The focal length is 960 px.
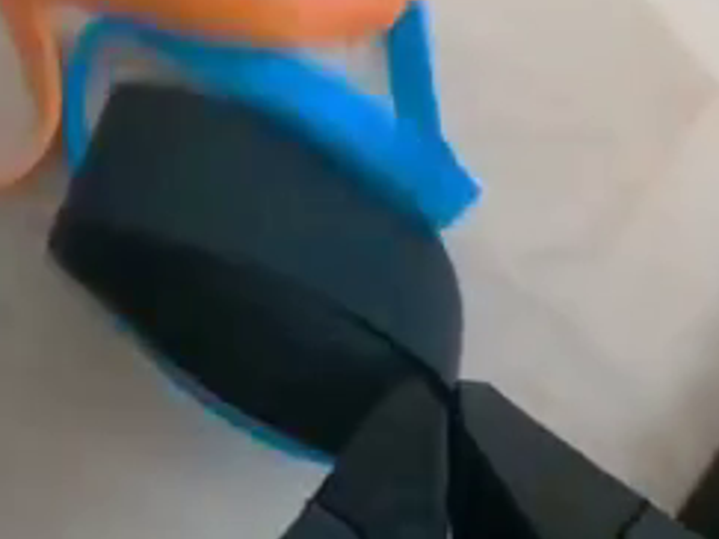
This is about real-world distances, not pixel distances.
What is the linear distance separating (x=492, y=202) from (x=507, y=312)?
17 millimetres

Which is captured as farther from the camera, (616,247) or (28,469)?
(616,247)

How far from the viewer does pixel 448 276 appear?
0.134m

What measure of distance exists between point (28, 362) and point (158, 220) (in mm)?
26

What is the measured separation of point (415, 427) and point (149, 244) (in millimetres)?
42

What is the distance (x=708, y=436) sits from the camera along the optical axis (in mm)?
168

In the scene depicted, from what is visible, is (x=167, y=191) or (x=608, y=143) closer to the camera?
(x=167, y=191)

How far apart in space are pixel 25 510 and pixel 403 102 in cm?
7.4

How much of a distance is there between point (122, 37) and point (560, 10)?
6.5 cm

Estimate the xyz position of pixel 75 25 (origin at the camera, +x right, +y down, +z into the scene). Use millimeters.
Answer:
(-34, -30, 115)

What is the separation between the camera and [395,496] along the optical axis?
0.076 meters

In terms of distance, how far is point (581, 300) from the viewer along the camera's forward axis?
15.2 centimetres

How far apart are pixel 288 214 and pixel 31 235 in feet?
0.104

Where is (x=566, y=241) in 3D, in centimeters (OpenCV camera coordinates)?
(3.2, -0.4, 14.9)

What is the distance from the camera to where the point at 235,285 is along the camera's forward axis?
116 mm

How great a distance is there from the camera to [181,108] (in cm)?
11.9

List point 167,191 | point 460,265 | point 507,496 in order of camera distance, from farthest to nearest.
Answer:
point 460,265 > point 167,191 > point 507,496

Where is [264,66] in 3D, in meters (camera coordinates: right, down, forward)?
(-0.012, -0.026, 0.123)

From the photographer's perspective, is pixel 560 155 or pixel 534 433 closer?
pixel 534 433

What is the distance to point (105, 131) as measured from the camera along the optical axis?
11.7cm

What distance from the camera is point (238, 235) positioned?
0.381ft

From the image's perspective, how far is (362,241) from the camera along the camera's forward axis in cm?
12.3

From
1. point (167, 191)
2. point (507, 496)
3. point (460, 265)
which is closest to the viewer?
point (507, 496)
